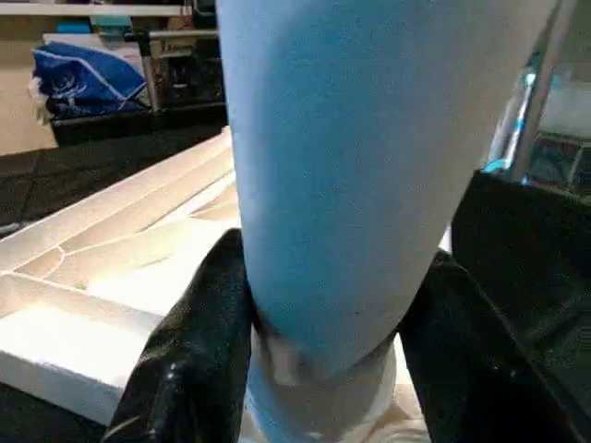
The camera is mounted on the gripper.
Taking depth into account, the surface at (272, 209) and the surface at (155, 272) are 10 in apart.
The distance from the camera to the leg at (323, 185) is 2 in.
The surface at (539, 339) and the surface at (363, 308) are 9 in apart.
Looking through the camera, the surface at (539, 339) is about 9 in away.
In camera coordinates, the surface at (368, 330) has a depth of 3 in.
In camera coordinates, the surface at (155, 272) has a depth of 11 in.
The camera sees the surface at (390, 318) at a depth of 3 in.
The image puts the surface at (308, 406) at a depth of 4 in.
